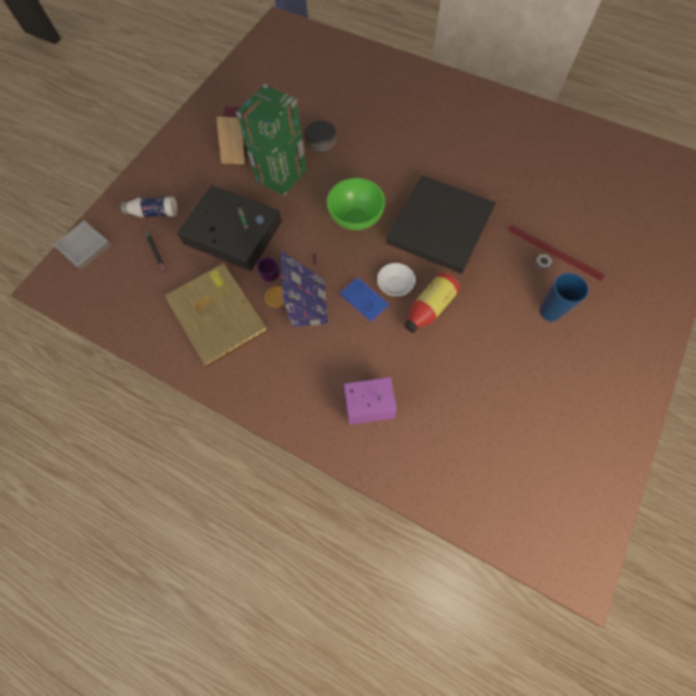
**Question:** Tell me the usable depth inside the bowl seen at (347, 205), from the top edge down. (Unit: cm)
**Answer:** 6.0 cm

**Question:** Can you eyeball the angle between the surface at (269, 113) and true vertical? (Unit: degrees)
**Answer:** 90°

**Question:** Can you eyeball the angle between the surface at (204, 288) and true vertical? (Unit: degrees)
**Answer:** 89°

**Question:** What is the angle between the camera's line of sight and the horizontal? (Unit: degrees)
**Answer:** 68°

